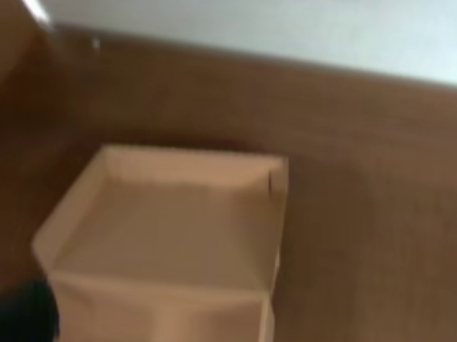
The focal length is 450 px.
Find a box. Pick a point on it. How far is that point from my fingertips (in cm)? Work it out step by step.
Where the fingertips would meet: pixel (272, 299), depth ≈ 9.5 cm
Box: pixel (158, 238), depth ≈ 50.2 cm
Forward = object depth − fingertip depth = 50.2 − 9.5 = 40.7 cm
Right of the fingertips ≈ -13.3 cm
Down from the fingertips ≈ 7.5 cm
Total distance = √(forward² + right² + down²) = √(40.7² + (-13.3)² + 7.5²) = 43.5 cm
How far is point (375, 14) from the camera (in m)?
0.530
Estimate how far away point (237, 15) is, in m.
0.593
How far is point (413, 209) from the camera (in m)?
0.503
